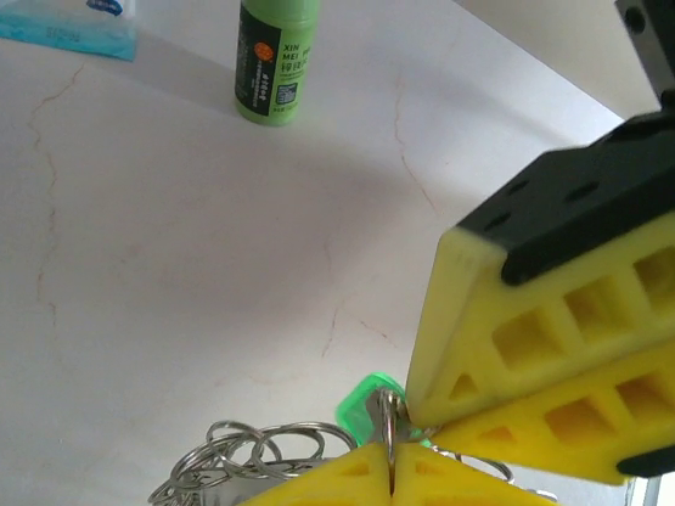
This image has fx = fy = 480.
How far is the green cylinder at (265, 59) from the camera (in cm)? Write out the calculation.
Actual span ≈ 4.8 cm
Edge pixels: (238, 58), (307, 63)
Apparent span = sqrt((307 - 238)^2 + (63 - 58)^2) = 69 px
Distance = focal length * actual span / apparent span = 480 * 4.8 / 69 = 33.4 cm
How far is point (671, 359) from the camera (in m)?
0.075
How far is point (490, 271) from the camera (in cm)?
7.4
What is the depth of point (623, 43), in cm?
59.0
